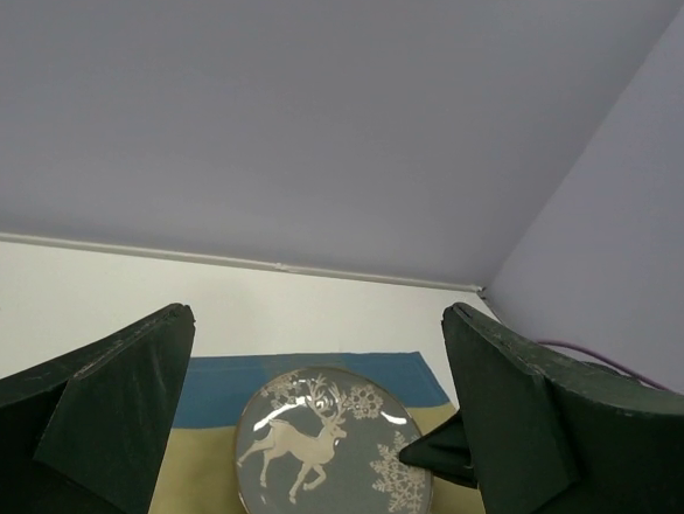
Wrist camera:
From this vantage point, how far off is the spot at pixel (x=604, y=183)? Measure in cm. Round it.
From where the picture was taken, the spot at pixel (x=604, y=183) is about 92 cm away.
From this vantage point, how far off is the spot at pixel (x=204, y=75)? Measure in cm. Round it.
From where the picture was taken, the spot at pixel (x=204, y=75) is about 63 cm away.
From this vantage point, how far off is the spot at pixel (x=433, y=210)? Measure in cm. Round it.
From where the picture was taken, the spot at pixel (x=433, y=210) is about 93 cm away.
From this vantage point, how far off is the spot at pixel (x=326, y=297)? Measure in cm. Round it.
From where the picture was taken, the spot at pixel (x=326, y=297) is about 84 cm away.
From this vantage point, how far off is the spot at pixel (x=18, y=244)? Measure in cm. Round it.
From where the picture was taken, the spot at pixel (x=18, y=244) is about 65 cm away.
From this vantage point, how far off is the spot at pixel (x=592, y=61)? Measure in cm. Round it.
From where the picture was taken, the spot at pixel (x=592, y=61) is about 83 cm away.
